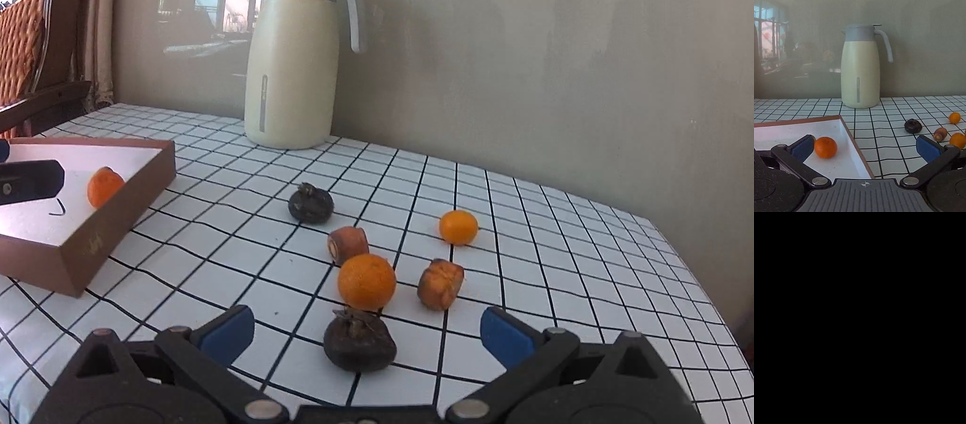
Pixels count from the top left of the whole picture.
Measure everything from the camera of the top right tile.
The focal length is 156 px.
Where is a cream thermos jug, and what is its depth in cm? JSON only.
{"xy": [860, 68], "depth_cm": 46.3}
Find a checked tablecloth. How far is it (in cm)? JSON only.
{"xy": [886, 121], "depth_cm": 42.3}
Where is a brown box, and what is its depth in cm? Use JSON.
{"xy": [855, 147], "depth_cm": 24.6}
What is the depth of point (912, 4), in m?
0.525
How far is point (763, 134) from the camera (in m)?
0.296
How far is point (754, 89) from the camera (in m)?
0.604
